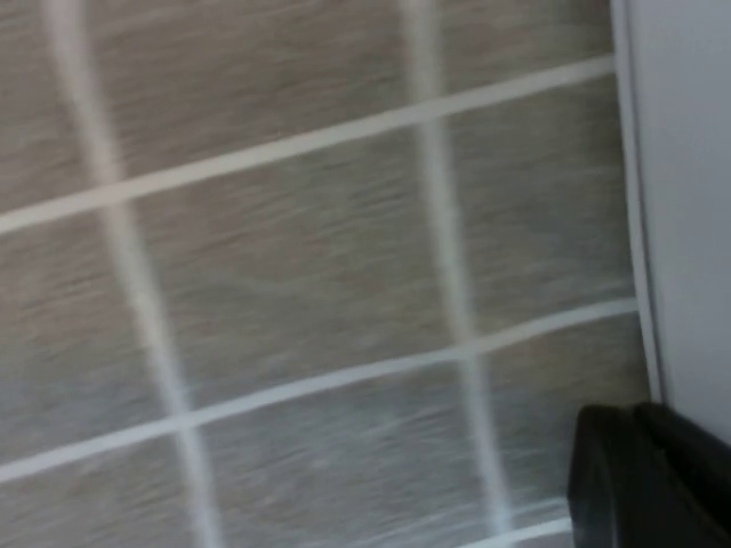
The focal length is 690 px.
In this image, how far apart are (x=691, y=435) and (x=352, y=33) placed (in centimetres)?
8.3

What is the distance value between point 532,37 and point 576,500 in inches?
3.15

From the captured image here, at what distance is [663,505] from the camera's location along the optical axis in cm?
8.0

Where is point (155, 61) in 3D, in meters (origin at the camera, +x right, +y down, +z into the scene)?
(-0.035, -0.038, 0.120)

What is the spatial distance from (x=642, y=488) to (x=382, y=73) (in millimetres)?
78

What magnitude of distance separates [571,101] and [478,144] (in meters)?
0.018

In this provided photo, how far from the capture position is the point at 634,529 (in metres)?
0.077

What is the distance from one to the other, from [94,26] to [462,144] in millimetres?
67

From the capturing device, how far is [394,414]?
137 mm

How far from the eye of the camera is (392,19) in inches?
4.72

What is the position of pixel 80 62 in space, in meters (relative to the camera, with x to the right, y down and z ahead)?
(-0.048, -0.038, 0.120)

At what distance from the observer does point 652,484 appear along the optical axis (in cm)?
8.5

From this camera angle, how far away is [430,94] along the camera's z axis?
4.84 inches

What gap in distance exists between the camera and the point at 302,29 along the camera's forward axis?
119 millimetres

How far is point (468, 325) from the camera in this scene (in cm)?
13.3

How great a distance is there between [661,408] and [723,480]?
0.080 feet

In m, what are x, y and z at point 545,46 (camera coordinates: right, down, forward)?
(0.032, -0.042, 0.122)

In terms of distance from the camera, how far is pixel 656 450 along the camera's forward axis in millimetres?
94
